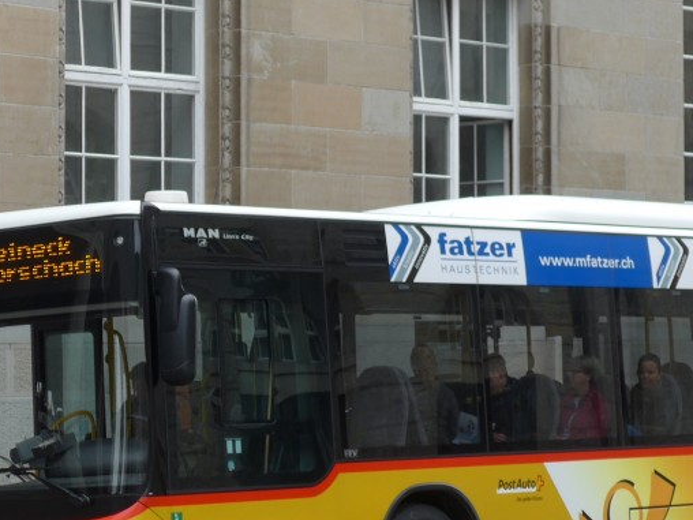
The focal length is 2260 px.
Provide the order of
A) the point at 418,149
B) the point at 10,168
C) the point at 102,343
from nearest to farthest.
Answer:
the point at 102,343 → the point at 10,168 → the point at 418,149

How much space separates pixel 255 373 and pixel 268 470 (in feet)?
1.81

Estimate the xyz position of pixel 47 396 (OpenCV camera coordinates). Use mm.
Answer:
(-1622, 739, 12350)

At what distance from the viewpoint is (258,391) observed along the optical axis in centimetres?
1288

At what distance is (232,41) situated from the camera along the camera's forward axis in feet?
68.2

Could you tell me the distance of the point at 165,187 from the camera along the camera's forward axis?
20.7 metres

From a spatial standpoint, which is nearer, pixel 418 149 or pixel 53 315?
pixel 53 315

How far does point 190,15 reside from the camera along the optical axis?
20.7 m

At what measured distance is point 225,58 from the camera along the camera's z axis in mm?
20735

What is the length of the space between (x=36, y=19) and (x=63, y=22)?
1.07 feet

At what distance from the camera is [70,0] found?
65.0ft

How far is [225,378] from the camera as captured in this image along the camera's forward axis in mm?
12716

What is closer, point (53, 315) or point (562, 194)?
point (53, 315)

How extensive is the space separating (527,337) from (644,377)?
1.21 metres

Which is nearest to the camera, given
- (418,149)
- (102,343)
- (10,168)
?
(102,343)

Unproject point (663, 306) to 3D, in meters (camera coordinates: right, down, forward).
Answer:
(2.17, 0.32, 15.44)

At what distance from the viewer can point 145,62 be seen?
20.4m

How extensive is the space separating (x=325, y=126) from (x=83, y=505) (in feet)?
31.4

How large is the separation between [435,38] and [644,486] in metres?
8.90

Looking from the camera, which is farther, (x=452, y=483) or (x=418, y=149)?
(x=418, y=149)

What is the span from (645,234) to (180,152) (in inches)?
251

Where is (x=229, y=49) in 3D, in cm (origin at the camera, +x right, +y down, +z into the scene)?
(-107, -192, 2075)

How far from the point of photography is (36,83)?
62.7ft
